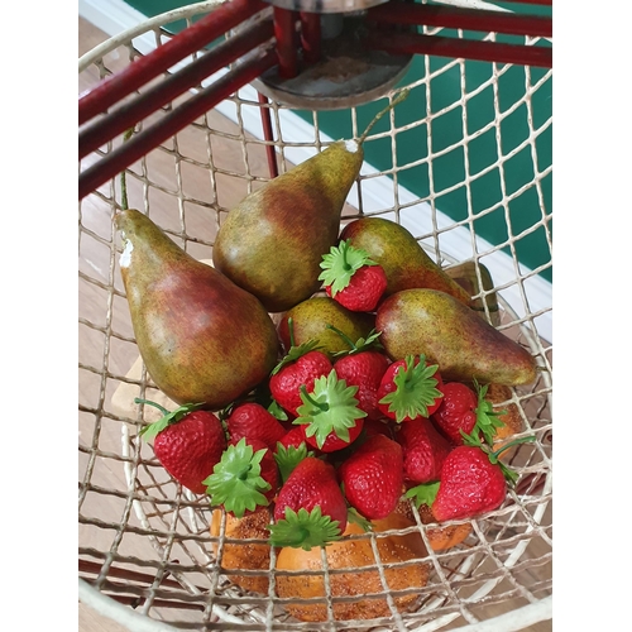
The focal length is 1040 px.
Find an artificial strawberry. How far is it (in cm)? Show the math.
Pixel: (468, 482)
Opposite edges: (417, 506), (534, 440)
Span in the image = sqrt((534 - 417)^2 + (506 - 440)^2) = 134 px
Physical span ≈ 6.7 cm
Distance from the camera = focal length * physical span / span in the image = 1040 * 6.7 / 134 = 52.0 cm
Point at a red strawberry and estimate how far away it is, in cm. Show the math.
Pixel: (186, 443)
Opposite edges: (145, 400), (205, 491)
Span in the image = sqrt((205 - 145)^2 + (491 - 400)^2) = 109 px
Physical span ≈ 5.4 cm
Distance from the camera = focal length * physical span / span in the image = 1040 * 5.4 / 109 = 51.5 cm
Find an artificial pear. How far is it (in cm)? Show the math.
Pixel: (291, 225)
Opposite edges: (243, 286), (405, 91)
Span in the image = sqrt((405 - 243)^2 + (286 - 91)^2) = 254 px
Physical span ≈ 13.9 cm
Distance from the camera = focal length * physical span / span in the image = 1040 * 13.9 / 254 = 56.9 cm
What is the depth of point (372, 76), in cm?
43.5
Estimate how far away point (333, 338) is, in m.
0.560
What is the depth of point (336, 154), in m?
0.593
